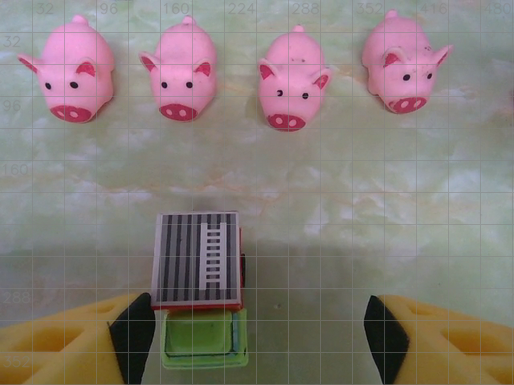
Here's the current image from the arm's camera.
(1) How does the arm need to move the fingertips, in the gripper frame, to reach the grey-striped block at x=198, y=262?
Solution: Left by 1.9 cm, up by 0.8 cm, forward by 0.3 cm
